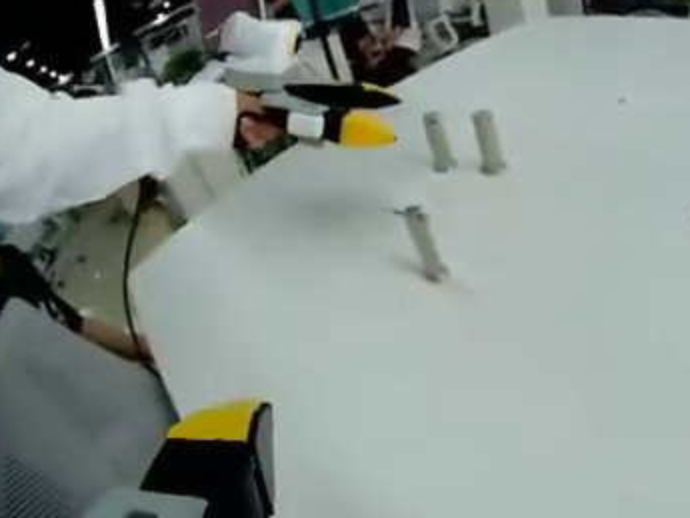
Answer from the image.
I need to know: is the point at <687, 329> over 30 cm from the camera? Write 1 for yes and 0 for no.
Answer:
0
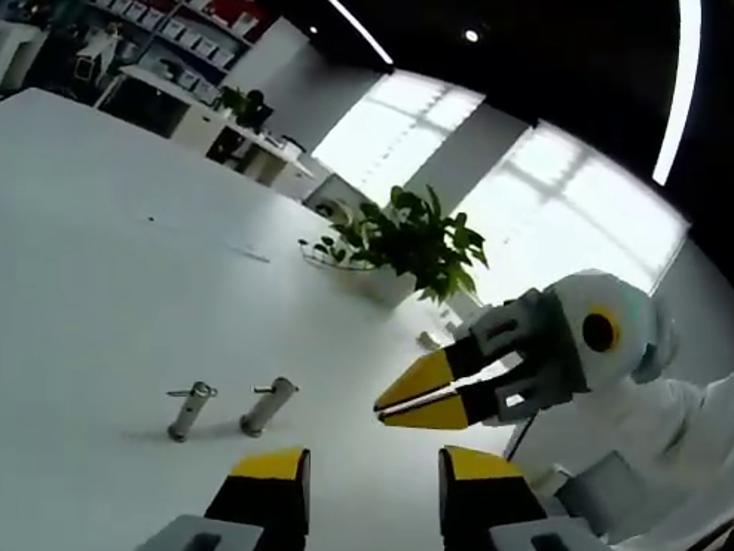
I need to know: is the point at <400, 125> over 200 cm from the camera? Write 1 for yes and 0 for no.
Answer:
1
